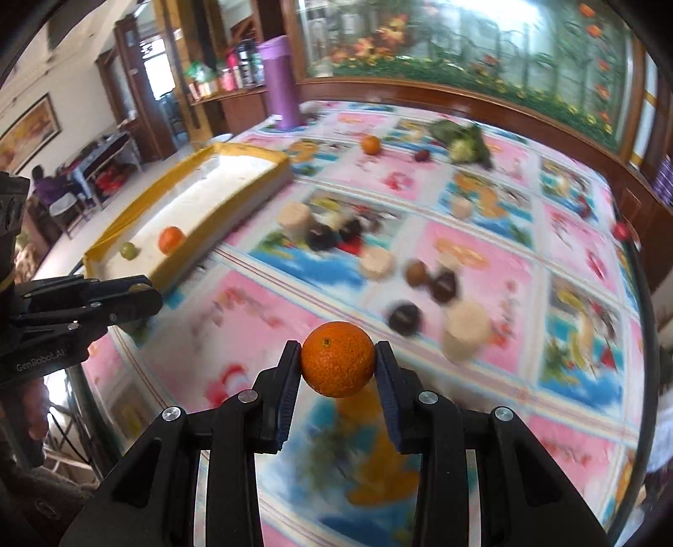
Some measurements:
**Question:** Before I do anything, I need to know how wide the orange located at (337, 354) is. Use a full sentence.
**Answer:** The physical width of the orange located at (337, 354) comes out to 3.2 cm.

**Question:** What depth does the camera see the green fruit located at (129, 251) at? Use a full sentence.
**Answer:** Measured from the camera, the green fruit located at (129, 251) is 26.9 cm away.

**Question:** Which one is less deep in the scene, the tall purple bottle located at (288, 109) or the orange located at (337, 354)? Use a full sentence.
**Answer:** When the tall purple bottle located at (288, 109) and the orange located at (337, 354) are compared by distance to the camera, the closer is the orange.

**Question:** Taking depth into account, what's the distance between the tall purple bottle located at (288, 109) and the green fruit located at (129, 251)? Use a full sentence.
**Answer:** A string stretched from the tall purple bottle located at (288, 109) to the green fruit located at (129, 251) would measure 41.5 cm.

